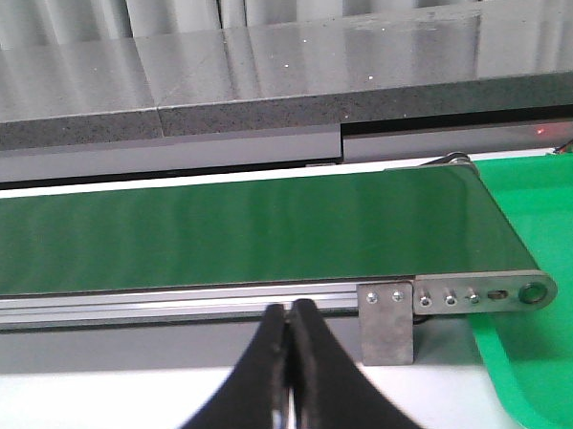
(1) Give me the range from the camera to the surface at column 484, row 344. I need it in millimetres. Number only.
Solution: 289
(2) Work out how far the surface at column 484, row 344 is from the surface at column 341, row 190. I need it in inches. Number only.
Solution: 6.4
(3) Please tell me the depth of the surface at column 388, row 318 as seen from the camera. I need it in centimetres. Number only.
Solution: 30.0
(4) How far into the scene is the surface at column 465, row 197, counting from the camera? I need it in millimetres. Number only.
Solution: 363
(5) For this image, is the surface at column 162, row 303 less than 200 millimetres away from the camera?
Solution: No.
